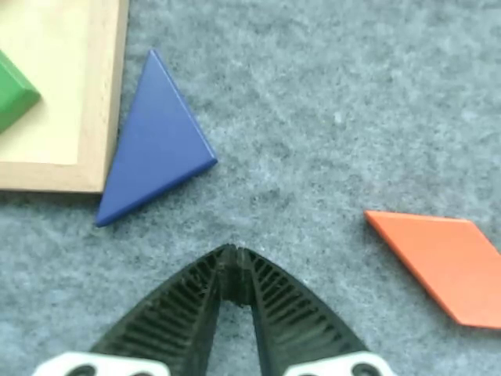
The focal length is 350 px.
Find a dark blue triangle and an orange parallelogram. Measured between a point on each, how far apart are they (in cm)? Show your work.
Dark blue triangle: at (153, 144), depth ≈ 12.3 cm
Orange parallelogram: at (442, 262), depth ≈ 12.1 cm
Offset across the image ≈ 10.8 cm
Depth offset = 12.3 - 12.1 = 0.2 cm
Distance = √(offset across the image² + depth offset²) = √(10.8² + 0.2²) = 10.8 cm
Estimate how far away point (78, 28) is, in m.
0.134
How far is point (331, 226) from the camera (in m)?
0.130
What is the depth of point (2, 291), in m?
0.126
